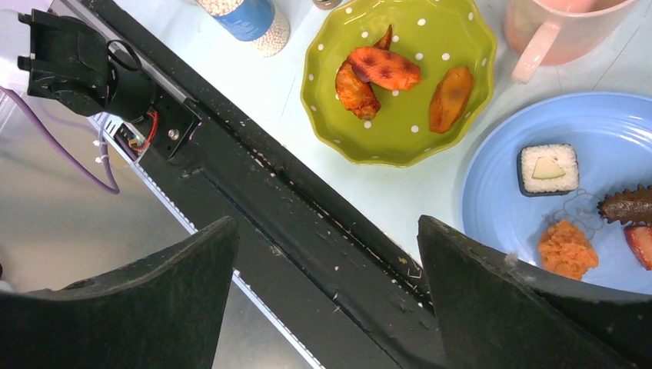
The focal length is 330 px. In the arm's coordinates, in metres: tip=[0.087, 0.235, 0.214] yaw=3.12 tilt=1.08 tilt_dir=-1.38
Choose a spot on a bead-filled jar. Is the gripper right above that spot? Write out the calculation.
Bead-filled jar: pixel (252, 19)
Spot straight below the gripper: (403, 231)
Offset right in the image ~ -0.134 m
Offset up in the image ~ 0.217 m
Image right, in the arm's axes = (cos(yaw), sin(yaw)) = (cos(3.12), sin(3.12)) = (-1.000, 0.022)
Image up, in the arm's axes = (-sin(yaw), cos(yaw)) = (-0.022, -1.000)
Move = offset right * image right + offset up * image up = -0.134 * (-1.000, 0.022) + 0.217 * (-0.022, -1.000) = (0.129, -0.220) m
Target = tip + move = (0.087, 0.235) + (0.129, -0.220) = (0.216, 0.015) m
Distance to move = sqrt(0.129**2 + (-0.220)**2) = 0.255 m
Lined up (within 0.02 m)? 0.255 >= 0.02, so no
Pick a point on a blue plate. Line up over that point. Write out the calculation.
Blue plate: pixel (596, 121)
Spot straight below the gripper: (403, 231)
Offset right in the image ~ 0.167 m
Offset up in the image ~ 0.090 m
Image right, in the arm's axes = (cos(yaw), sin(yaw)) = (cos(3.12), sin(3.12)) = (-1.000, 0.022)
Image up, in the arm's axes = (-sin(yaw), cos(yaw)) = (-0.022, -1.000)
Move = offset right * image right + offset up * image up = 0.167 * (-1.000, 0.022) + 0.090 * (-0.022, -1.000) = (-0.169, -0.086) m
Target = tip + move = (0.087, 0.235) + (-0.169, -0.086) = (-0.082, 0.149) m
Distance to move = sqrt((-0.169)**2 + (-0.086)**2) = 0.190 m
Lined up to begin with (within 0.02 m)? 0.190 >= 0.02, so no
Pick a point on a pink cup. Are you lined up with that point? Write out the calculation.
Pink cup: pixel (553, 34)
Spot straight below the gripper: (403, 231)
Offset right in the image ~ 0.126 m
Offset up in the image ~ 0.138 m
Image right, in the arm's axes = (cos(yaw), sin(yaw)) = (cos(3.12), sin(3.12)) = (-1.000, 0.022)
Image up, in the arm's axes = (-sin(yaw), cos(yaw)) = (-0.022, -1.000)
Move = offset right * image right + offset up * image up = 0.126 * (-1.000, 0.022) + 0.138 * (-0.022, -1.000) = (-0.129, -0.135) m
Target = tip + move = (0.087, 0.235) + (-0.129, -0.135) = (-0.042, 0.100) m
Distance to move = sqrt((-0.129)**2 + (-0.135)**2) = 0.187 m
Lined up (within 0.02 m)? 0.187 >= 0.02, so no
